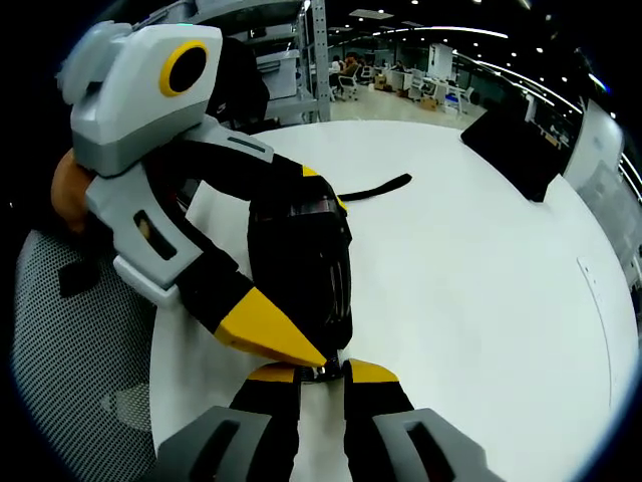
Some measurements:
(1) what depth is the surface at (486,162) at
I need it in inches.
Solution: I'd estimate 11.7 in.
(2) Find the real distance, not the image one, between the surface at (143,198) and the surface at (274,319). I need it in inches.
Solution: Somewhere around 3.1 in.
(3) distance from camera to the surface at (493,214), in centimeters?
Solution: Somewhere near 20.2 cm.
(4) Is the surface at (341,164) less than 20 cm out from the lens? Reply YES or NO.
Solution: NO.
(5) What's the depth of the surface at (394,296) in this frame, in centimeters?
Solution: Maybe 15.5 cm.
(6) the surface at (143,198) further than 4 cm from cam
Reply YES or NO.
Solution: YES.
